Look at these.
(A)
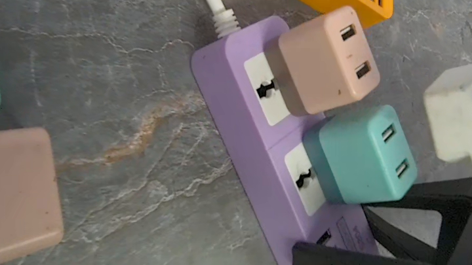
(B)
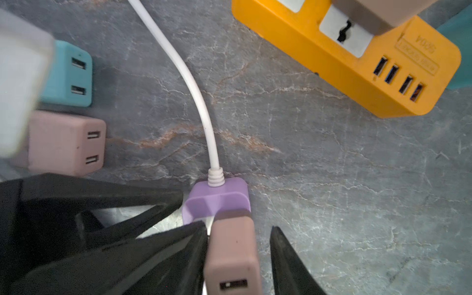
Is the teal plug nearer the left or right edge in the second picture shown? Left
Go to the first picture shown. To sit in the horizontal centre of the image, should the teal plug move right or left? Left
